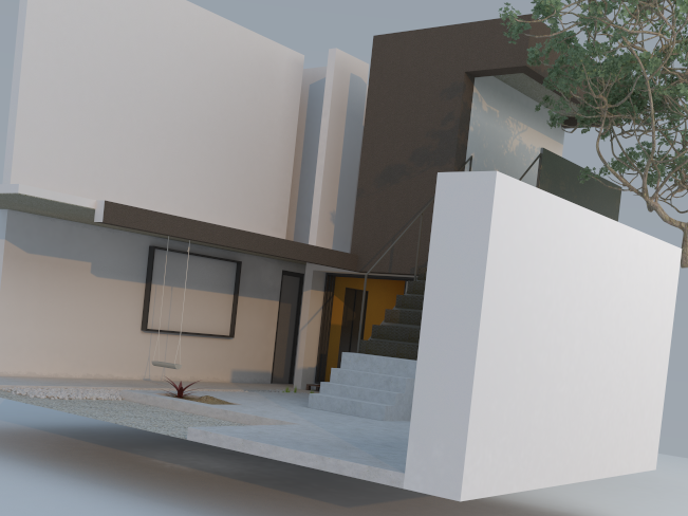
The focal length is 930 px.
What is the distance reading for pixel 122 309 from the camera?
539 inches

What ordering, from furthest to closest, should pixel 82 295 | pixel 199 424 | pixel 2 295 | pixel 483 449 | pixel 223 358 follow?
pixel 223 358
pixel 82 295
pixel 2 295
pixel 199 424
pixel 483 449

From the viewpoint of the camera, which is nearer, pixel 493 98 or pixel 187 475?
pixel 187 475

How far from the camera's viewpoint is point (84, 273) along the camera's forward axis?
13118 mm

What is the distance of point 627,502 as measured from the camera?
37.8 ft

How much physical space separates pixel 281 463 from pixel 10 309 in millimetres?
4140

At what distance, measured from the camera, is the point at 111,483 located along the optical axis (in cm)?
907

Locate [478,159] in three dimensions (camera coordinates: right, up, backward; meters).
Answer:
(2.06, 1.51, -14.73)

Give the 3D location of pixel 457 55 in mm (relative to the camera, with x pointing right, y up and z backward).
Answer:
(1679, 2994, -14402)

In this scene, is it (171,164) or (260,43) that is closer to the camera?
(171,164)

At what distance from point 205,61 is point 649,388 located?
8.71m

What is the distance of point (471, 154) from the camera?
14.6m

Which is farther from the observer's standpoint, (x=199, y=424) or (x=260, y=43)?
(x=260, y=43)

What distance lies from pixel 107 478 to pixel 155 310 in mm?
5088

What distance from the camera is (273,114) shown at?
16.2 meters

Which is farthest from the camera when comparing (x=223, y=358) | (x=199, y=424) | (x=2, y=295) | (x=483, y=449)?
(x=223, y=358)

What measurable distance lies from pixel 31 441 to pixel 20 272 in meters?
2.37

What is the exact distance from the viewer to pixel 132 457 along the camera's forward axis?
10.9m

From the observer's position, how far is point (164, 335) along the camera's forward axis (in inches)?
565

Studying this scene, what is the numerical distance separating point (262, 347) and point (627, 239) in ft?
28.2

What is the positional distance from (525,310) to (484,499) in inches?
163

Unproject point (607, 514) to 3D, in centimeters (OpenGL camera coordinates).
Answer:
(300, -291, -1050)

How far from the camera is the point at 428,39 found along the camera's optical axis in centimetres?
1474
